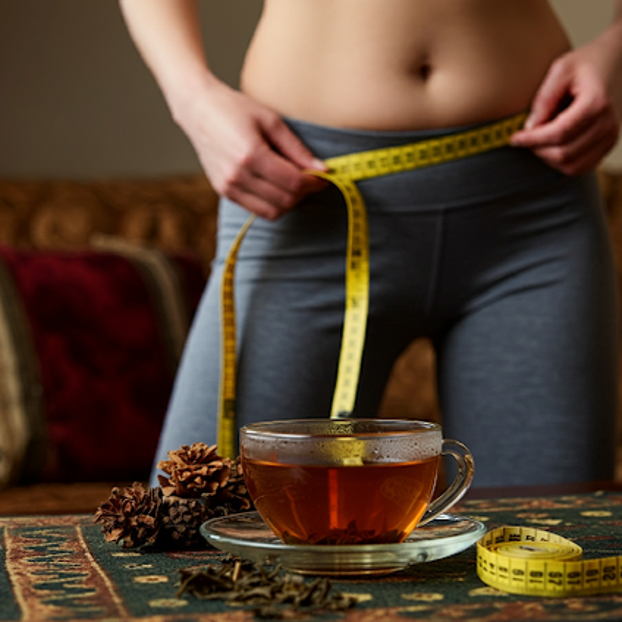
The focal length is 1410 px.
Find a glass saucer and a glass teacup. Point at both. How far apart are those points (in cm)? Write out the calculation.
Glass saucer: at (342, 555), depth ≈ 73.9 cm
Glass teacup: at (349, 478), depth ≈ 76.1 cm
Difference in the image plane ≈ 3.8 cm
Depth difference = 76.1 - 73.9 = 2.2 cm
Distance = √(difference in the image plane² + depth difference²) = √(3.8² + 2.2²) = 4.4 cm
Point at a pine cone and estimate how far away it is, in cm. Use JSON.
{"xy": [194, 471], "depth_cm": 84.9}
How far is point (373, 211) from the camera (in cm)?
114.5
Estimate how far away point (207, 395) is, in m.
1.148
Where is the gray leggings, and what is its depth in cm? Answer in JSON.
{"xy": [439, 285], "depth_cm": 116.8}
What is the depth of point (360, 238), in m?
1.137
